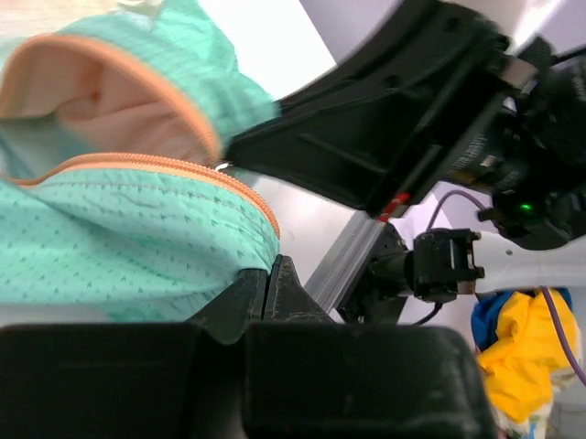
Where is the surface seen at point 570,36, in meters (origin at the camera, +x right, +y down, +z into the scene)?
(0.384, -0.252, 0.481)

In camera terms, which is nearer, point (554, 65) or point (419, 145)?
point (419, 145)

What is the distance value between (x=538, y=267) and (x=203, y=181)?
404 mm

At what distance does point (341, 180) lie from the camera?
0.185 m

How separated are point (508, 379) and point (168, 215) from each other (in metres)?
0.719

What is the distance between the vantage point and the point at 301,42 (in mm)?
560

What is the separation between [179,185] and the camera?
5.11 inches

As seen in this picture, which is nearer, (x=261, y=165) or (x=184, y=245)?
(x=184, y=245)

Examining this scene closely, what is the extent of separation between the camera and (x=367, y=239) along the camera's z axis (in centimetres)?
53.9

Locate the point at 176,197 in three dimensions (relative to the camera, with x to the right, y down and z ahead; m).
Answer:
(-0.039, -0.009, 0.129)

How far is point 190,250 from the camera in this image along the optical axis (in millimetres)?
132

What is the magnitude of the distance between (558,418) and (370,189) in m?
1.078

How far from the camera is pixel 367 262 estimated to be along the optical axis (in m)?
0.525

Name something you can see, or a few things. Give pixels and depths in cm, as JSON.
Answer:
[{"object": "orange zipper", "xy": [164, 165], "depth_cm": 13.2}]

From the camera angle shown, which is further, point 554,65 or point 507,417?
point 507,417

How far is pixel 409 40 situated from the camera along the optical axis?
0.166 m

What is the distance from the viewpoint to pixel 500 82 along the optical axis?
0.150 m
